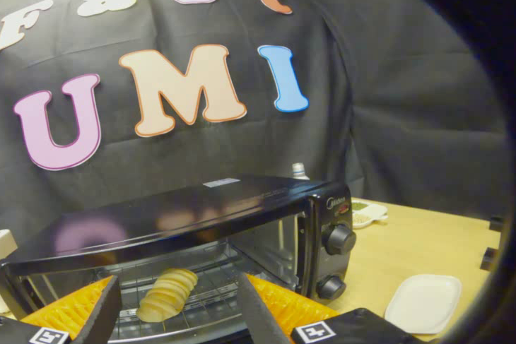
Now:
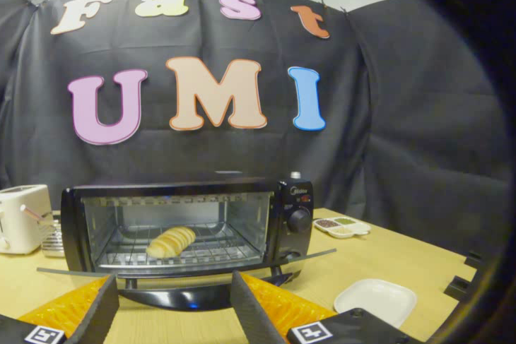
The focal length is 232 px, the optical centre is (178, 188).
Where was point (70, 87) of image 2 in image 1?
[16, 108]
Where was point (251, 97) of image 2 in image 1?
[224, 84]
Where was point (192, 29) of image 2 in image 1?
[144, 20]
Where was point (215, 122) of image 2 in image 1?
[189, 120]
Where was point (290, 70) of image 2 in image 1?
[260, 49]
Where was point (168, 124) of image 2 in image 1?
[134, 132]
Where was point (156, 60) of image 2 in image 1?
[108, 60]
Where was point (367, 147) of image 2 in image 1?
[354, 120]
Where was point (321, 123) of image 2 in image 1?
[305, 102]
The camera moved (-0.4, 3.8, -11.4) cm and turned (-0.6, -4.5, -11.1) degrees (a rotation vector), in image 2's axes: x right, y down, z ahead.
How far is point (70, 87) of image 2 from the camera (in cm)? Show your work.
In image 1: (16, 108)
Lens distortion: too large to triangulate
Depth by eye ≈ 71.8 cm
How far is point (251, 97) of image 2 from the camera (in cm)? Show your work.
In image 1: (224, 84)
Lens distortion: too large to triangulate
Depth by eye ≈ 73.8 cm
